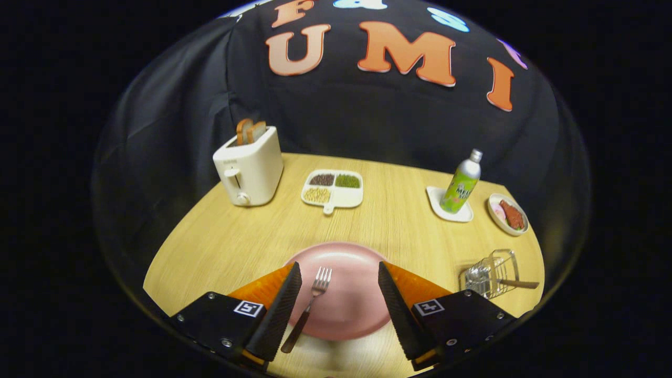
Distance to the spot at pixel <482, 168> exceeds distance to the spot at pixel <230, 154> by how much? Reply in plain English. Close to 27.1 cm.
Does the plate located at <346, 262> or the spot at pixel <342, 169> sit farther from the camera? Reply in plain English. The spot at pixel <342, 169> is deeper.
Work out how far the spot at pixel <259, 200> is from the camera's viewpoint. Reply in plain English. Roughly 40.2 cm from the viewpoint.
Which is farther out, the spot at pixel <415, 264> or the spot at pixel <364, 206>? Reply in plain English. I'd go with the spot at pixel <364, 206>.
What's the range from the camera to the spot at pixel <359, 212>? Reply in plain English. Around 41.6 cm.
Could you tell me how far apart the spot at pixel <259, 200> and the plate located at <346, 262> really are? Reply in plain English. I get 27.4 cm.
